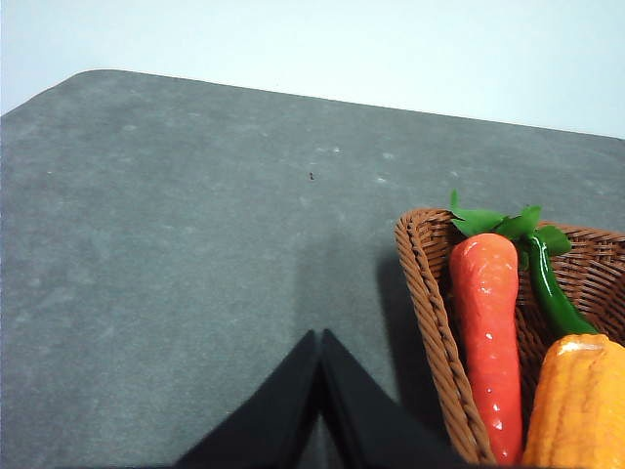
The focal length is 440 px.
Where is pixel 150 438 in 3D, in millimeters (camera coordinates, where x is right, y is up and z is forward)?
(-86, -100, 219)

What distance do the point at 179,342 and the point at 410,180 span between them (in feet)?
1.09

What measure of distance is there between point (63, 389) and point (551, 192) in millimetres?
526

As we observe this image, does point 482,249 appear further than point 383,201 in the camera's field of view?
No

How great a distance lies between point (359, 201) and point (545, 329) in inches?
8.40

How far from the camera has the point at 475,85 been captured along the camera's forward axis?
0.72m

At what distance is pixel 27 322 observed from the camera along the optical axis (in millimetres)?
267

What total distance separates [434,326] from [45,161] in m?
0.40

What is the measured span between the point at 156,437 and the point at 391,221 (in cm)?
27.7

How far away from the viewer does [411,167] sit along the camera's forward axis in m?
0.54

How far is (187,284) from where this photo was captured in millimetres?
313

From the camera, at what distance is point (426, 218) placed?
0.30 metres

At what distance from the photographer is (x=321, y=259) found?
361 millimetres

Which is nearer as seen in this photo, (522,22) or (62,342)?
(62,342)

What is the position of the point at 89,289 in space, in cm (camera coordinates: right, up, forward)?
(-15.6, -3.7, 29.6)

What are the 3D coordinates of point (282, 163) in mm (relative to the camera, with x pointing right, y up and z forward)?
(-48, 79, 500)

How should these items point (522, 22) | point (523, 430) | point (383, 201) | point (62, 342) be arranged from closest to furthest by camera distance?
point (523, 430) → point (62, 342) → point (383, 201) → point (522, 22)

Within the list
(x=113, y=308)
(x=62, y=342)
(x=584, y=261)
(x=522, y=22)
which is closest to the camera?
(x=62, y=342)

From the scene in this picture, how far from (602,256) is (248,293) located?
0.26 meters

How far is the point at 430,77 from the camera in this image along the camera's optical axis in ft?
2.33

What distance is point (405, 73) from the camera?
70.5 cm

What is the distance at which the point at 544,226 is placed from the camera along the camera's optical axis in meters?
0.31

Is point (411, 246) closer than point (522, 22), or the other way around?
point (411, 246)
